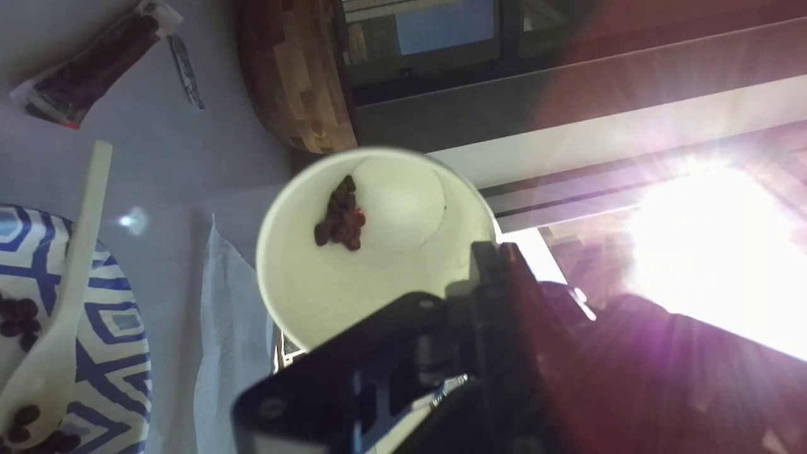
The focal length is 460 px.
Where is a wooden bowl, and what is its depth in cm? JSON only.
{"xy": [297, 75], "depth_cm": 65.5}
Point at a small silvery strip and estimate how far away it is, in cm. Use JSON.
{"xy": [185, 72], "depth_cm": 48.1}
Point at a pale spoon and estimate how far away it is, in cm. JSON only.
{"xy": [82, 239], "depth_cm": 22.2}
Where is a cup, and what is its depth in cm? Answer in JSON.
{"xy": [377, 278], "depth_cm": 23.0}
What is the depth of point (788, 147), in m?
1.005
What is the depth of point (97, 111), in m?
0.319
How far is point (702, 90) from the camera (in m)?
0.961
